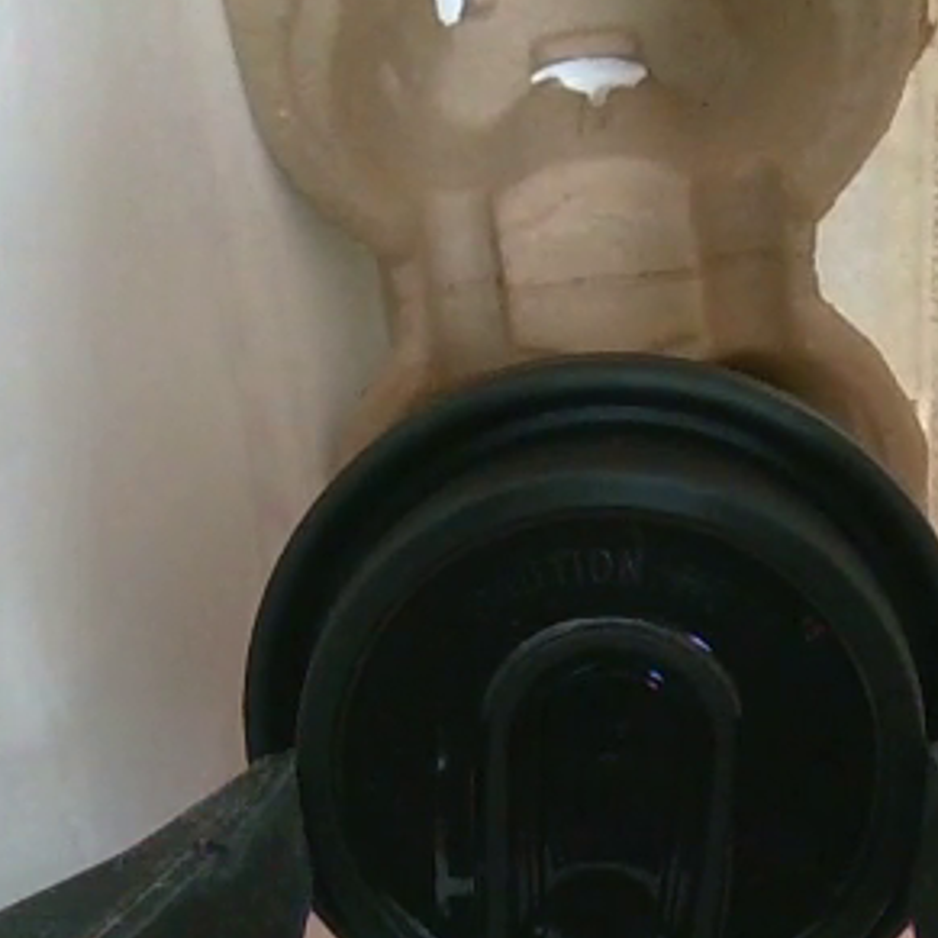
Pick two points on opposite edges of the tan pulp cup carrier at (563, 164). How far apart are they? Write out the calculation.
True size ≈ 9.5 cm
Edges: (282, 164), (862, 164)
Apparent size = 862 − 282 = 580 px
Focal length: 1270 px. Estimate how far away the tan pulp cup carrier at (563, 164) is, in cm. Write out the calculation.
Distance = focal length × true size ÷ apparent size = 1270 × 9.5 ÷ 580 = 20.8 cm
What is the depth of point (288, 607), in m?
0.146
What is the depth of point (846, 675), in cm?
13.9
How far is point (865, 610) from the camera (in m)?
0.135
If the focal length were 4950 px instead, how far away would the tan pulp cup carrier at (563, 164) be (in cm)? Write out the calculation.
Distance = focal length × true size ÷ apparent size = 4950 × 9.5 ÷ 580 = 81.1 cm
